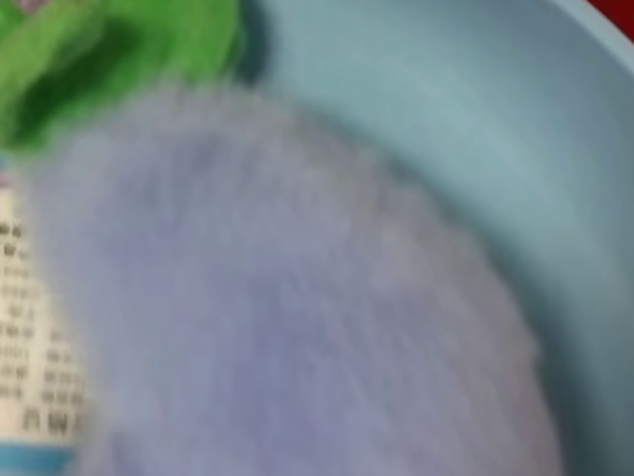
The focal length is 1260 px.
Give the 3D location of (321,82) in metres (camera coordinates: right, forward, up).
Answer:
(0.001, 0.216, 0.027)

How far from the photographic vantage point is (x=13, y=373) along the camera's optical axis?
20.1 centimetres

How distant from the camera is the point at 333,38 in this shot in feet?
0.712

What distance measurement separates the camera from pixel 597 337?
219mm

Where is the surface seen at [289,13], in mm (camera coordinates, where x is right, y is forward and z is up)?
(-5, 216, 38)

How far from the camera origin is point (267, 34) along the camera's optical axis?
21.5cm

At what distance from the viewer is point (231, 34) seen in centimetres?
20.6

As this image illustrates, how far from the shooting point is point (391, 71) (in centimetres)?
21.8

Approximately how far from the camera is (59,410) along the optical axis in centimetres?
20.2

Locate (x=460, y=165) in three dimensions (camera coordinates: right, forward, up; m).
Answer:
(0.025, 0.219, 0.013)

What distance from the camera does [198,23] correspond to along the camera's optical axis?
20.5 cm

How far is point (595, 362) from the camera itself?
21.9 centimetres
